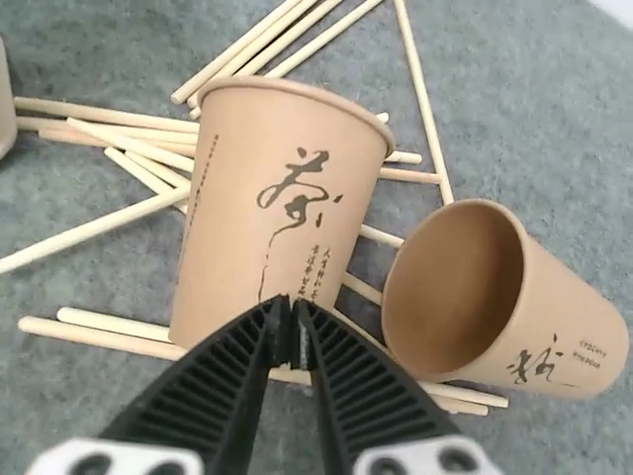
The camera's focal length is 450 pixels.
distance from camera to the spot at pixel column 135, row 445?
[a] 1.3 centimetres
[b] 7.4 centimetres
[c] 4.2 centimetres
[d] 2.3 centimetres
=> [b] 7.4 centimetres
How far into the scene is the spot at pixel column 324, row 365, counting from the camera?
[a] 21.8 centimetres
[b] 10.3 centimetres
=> [b] 10.3 centimetres
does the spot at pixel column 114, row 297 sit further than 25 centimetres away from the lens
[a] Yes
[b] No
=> [b] No
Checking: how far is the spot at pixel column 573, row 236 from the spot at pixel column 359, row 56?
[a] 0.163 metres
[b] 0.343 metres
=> [a] 0.163 metres
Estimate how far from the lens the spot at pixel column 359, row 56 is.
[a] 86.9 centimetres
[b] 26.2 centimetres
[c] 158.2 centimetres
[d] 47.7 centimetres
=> [b] 26.2 centimetres
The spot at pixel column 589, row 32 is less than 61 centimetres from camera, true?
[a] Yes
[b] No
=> [a] Yes
